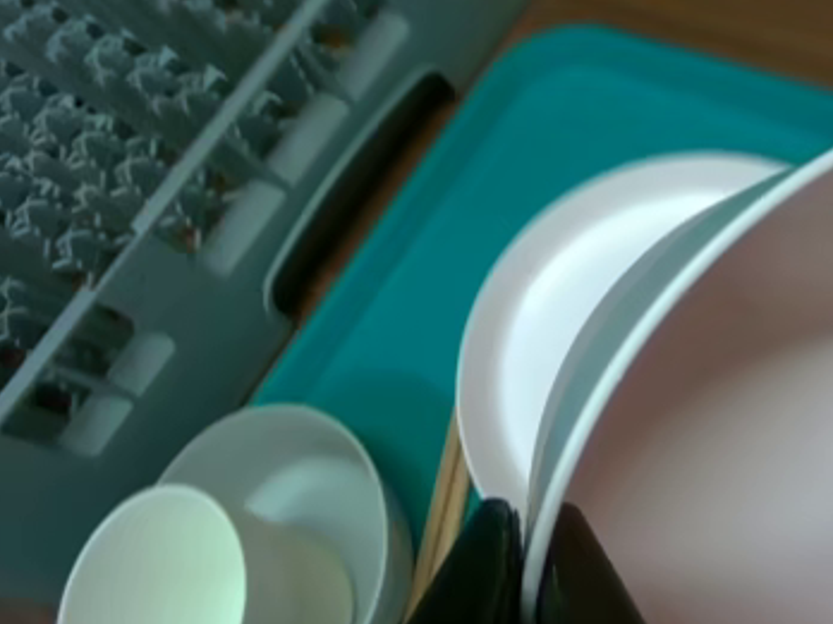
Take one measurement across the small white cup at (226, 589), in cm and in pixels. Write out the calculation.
Real size ≈ 9.6 cm
Edges: (65, 589), (350, 589)
Size in the image = 350 - 65 = 285 px
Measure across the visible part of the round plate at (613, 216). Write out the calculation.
Real size ≈ 15.6 cm
Edges: (462, 446), (687, 154)
Size in the image = √((687 - 462)² + (446 - 154)²) = 369 px
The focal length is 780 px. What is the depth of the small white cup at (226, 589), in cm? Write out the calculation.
Distance = focal length · real size / size in the image = 780 · 9.6 / 285 = 26.3 cm
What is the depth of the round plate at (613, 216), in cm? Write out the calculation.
Distance = focal length · real size / size in the image = 780 · 15.6 / 369 = 33.0 cm
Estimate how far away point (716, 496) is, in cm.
12.5
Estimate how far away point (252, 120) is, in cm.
34.6
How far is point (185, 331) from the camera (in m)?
0.347
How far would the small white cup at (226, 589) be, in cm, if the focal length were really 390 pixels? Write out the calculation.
Distance = focal length · real size / size in the image = 390 · 9.6 / 285 = 13.1 cm
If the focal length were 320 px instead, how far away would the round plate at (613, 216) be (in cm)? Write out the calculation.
Distance = focal length · real size / size in the image = 320 · 15.6 / 369 = 13.5 cm
